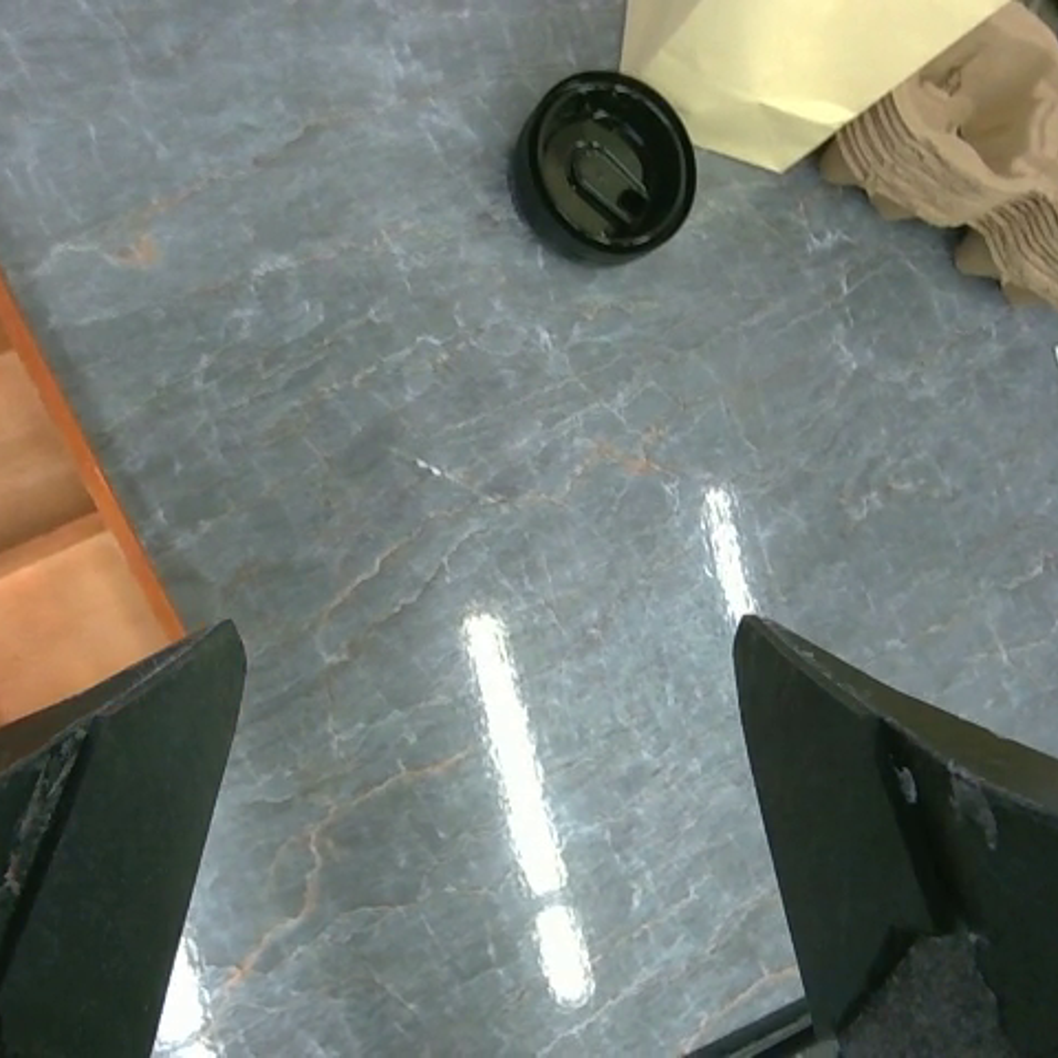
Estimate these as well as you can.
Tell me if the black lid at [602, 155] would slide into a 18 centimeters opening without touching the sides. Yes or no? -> Yes
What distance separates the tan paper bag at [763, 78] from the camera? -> About 40.8 centimeters
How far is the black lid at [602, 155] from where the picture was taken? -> About 43.3 centimeters
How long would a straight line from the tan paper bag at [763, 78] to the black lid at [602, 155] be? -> About 8.2 centimeters
